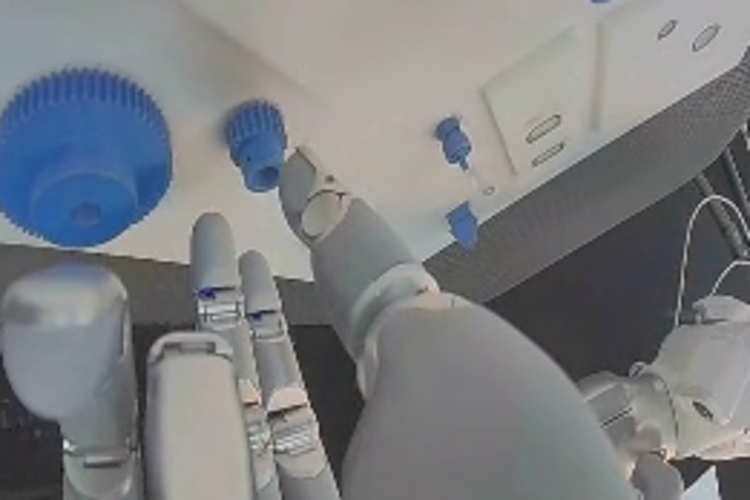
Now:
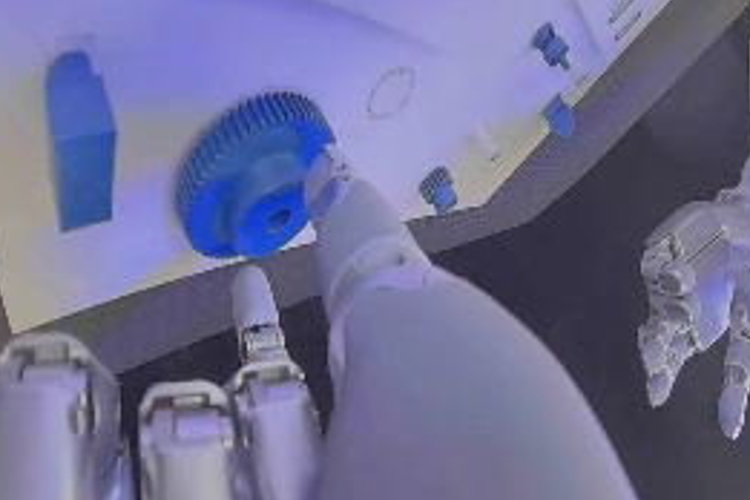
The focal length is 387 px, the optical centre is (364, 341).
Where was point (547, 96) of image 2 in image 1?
[453, 200]
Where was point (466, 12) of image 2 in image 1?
[342, 60]
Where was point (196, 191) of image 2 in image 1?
[2, 148]
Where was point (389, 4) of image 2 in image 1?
[228, 10]
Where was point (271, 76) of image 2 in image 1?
[104, 53]
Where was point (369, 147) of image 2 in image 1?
[222, 177]
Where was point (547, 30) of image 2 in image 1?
[452, 123]
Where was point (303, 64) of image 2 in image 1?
[140, 54]
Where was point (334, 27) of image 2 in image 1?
[179, 24]
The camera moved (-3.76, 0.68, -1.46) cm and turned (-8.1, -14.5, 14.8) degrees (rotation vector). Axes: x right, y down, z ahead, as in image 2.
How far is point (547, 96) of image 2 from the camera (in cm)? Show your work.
Match in image 1: (453, 200)
Lens distortion: too large to triangulate
Depth by eye ≈ 24.4 cm
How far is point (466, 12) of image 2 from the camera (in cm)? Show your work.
Match in image 1: (342, 60)
Lens distortion: too large to triangulate
Depth by eye ≈ 11.8 cm
